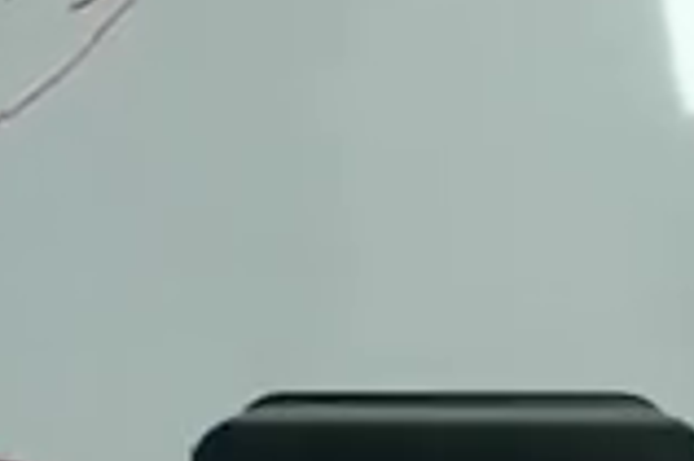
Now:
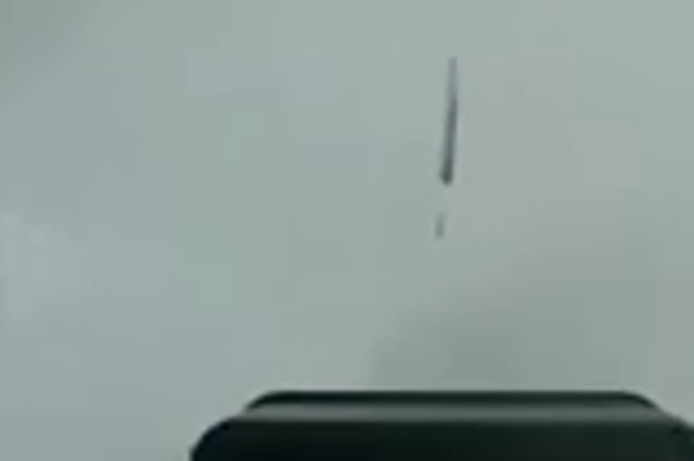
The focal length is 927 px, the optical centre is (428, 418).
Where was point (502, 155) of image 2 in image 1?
out of view
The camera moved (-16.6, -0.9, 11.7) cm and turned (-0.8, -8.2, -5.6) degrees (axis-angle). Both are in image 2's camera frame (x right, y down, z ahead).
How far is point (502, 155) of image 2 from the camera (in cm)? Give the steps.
Match in image 1: out of view, so can't triangulate
Depth ≈ 11.7 cm
